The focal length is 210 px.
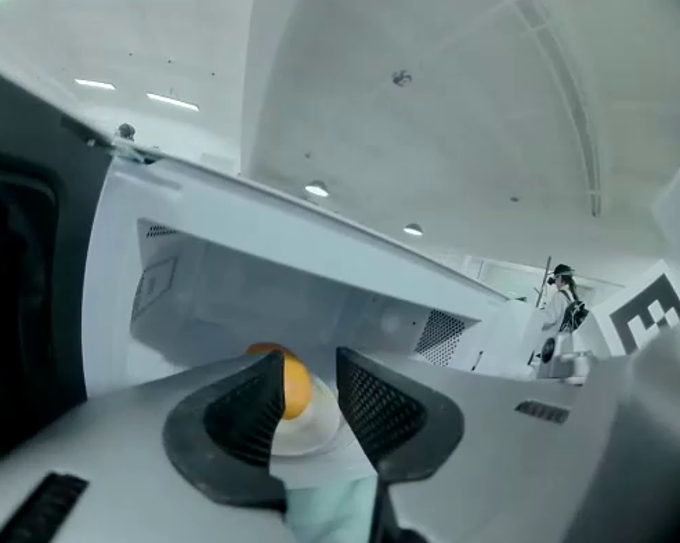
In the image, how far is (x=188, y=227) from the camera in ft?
0.250

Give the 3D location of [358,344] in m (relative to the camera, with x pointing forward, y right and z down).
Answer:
(0.347, 0.033, 0.123)

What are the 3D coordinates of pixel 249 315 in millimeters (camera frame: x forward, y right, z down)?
(352, -161, 83)

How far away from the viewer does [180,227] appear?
74 millimetres

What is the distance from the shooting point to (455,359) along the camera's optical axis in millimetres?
205

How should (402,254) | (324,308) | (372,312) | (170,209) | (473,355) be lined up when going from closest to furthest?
1. (170,209)
2. (402,254)
3. (473,355)
4. (372,312)
5. (324,308)

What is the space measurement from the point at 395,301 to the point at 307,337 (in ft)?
0.644

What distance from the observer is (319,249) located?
104 mm

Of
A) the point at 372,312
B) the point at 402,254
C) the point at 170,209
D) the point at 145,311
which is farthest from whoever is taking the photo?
the point at 372,312

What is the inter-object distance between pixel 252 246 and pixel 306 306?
31.4 centimetres

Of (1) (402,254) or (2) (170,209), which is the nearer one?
(2) (170,209)

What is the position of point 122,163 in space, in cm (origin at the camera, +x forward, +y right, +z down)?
(5.4, -9.4, -4.6)

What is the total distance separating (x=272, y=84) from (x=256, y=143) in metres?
1.407

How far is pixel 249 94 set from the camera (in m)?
1.462

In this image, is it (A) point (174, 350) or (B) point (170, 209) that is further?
(A) point (174, 350)

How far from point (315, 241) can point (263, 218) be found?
0.028 meters

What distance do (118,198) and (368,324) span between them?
0.338 meters

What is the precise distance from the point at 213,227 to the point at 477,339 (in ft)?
0.807

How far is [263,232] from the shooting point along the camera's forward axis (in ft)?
0.298

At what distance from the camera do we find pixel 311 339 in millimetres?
408

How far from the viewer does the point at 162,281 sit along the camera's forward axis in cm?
19.2

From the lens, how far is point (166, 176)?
66 mm

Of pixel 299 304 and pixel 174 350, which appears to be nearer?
pixel 174 350
